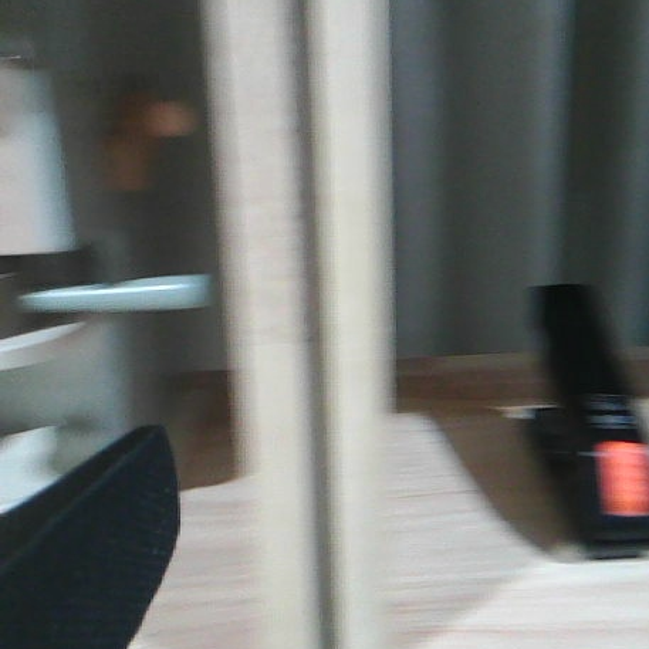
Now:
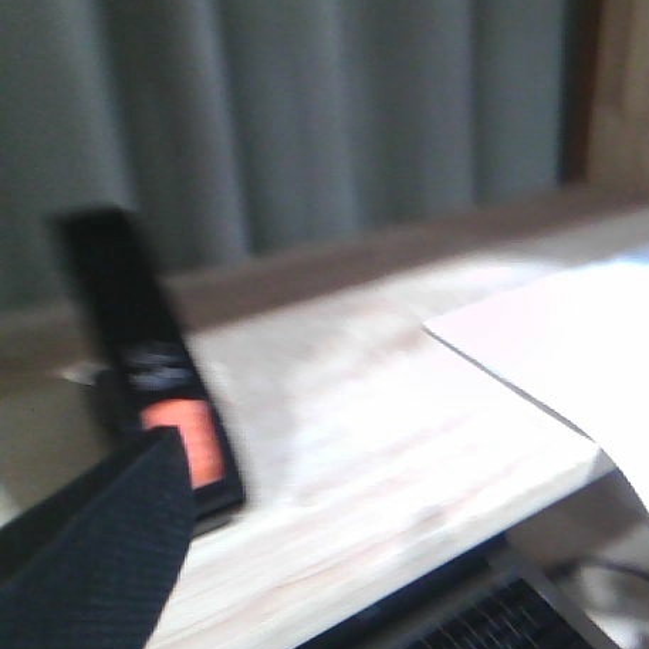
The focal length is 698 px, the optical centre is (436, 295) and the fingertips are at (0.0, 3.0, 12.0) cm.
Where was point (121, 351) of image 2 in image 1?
[579, 394]
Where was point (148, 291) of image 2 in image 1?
[597, 353]
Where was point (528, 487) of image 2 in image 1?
out of view
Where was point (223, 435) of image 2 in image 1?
out of view
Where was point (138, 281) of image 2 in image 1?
[592, 344]
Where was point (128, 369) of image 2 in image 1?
[582, 409]
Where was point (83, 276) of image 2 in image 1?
[551, 332]
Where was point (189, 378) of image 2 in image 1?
[633, 425]
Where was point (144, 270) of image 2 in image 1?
[597, 337]
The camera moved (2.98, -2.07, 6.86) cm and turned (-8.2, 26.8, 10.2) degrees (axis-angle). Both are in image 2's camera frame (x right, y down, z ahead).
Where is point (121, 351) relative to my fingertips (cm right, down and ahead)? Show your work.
In image 1: (579, 394)
Lens distortion: small
Without the rotation = (579, 394) rotated by (8.2, -26.8, -10.2) degrees = (254, 295)
Parallax in x = 254 - 121 = 133 px
Pixels from centre = 254 - 436 = -182 px
Depth = (focal length · move right - pixels from centre · move ahead) / parallax = (698 · 2.98 - (-182) · 6.86) / 133 = (2080.04 - (-1248.52)) / 133 = 3328.56 / 133 = 25.0 cm
Right of the camera = (x - centre x) · depth / focal length = (121 - 436) · 25.0 / 698 = -11.3 cm
Down from the camera = (y - centre y) · depth / focal length = (351 - 295) · 25.0 / 698 = 2.0 cm
Offset = (right, down, depth) - fingertips = (-11.3, 2.0, 25.0) - (0.0, 3.0, 12.0) = (-11.3, -1.0, 13.0) cm
If I closed now, would that point be between the fingertips? no
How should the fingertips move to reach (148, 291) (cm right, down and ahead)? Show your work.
In image 1: (597, 353)
Lens distortion: small
Without the rotation = (597, 353) rotated by (8.2, -26.8, -10.2) degrees = (264, 252)
Parallax in x = 264 - 148 = 116 px
Pixels from centre = 264 - 436 = -172 px
Depth = (focal length · move right - pixels from centre · move ahead) / parallax = (698 · 2.98 - (-172) · 6.86) / 116 = (2080.04 - (-1179.92)) / 116 = 3259.96 / 116 = 28.1 cm
Right of the camera = (x - centre x) · depth / focal length = (148 - 436) · 28.1 / 698 = -11.6 cm
Down from the camera = (y - centre y) · depth / focal length = (291 - 295) · 28.1 / 698 = -0.2 cm
Offset = (right, down, depth) - fingertips = (-11.6, -0.2, 28.1) - (0.0, 3.0, 12.0) = (-11.6, -3.2, 16.1) cm
If I closed now, would that point be between the fingertips? no
